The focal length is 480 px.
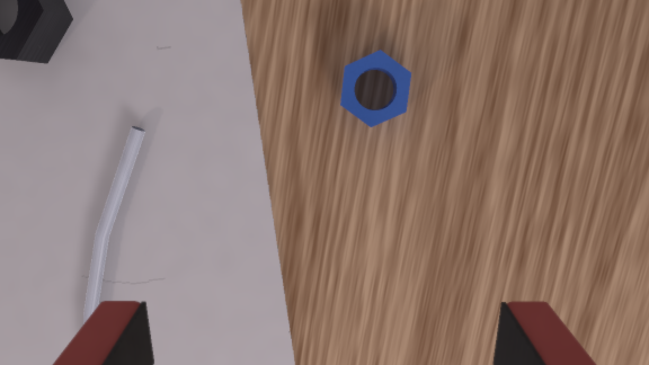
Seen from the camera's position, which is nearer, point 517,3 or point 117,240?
point 517,3

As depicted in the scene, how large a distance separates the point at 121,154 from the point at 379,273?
0.407ft

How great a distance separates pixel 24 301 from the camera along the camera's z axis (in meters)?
0.223

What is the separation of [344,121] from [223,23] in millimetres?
64

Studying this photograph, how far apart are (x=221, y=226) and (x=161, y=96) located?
6.1 centimetres

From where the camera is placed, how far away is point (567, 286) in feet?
0.692

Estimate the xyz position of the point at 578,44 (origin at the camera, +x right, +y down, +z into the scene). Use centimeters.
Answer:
(10.0, -5.5, 19.4)

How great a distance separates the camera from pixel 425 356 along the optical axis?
0.720 ft

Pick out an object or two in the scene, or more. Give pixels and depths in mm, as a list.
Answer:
- nut [399,89]: 187 mm

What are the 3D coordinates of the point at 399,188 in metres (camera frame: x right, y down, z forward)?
(0.032, 0.003, 0.207)

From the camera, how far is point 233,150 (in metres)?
0.206

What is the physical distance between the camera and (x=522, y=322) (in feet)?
0.341

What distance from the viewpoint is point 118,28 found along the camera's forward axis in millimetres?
200

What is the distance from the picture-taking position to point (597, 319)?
0.698 ft

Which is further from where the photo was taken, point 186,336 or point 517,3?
point 186,336

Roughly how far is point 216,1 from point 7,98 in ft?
0.332

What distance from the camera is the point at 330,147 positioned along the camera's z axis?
0.205 meters
